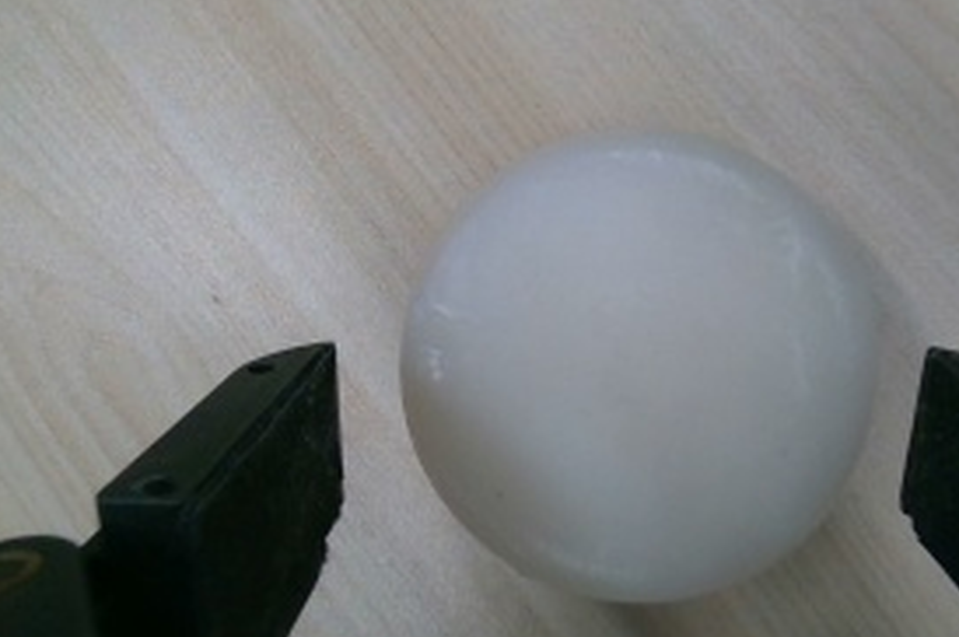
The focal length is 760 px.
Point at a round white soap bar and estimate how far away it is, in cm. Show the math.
Location: (638, 355)
Opposite edges: (529, 571), (754, 159)
Size in the image = √((754 − 529)² + (571 − 159)²) = 469 px
Physical size ≈ 6.1 cm
Depth = focal length × physical size / size in the image = 760 × 6.1 / 469 = 9.9 cm
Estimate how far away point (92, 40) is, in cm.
13.9
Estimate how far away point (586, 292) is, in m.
0.10
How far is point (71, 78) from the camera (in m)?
0.14
